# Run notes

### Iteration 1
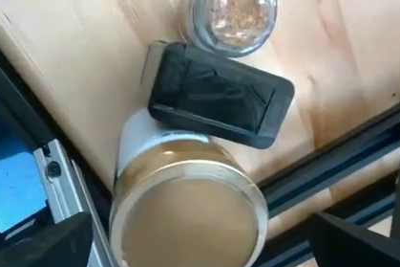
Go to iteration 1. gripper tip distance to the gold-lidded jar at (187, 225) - 0.7cm.

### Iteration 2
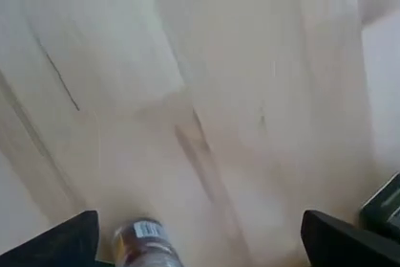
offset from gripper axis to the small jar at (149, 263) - 2.7cm to the left, 6.0cm down.

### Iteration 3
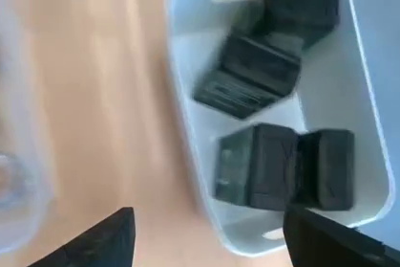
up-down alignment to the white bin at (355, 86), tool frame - 3.5cm up.
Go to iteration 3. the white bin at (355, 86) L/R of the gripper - Right.
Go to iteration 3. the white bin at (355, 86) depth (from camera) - 23.2cm.
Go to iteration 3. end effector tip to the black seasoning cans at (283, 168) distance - 12.3cm.
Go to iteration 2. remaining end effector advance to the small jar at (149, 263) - 5.8cm.
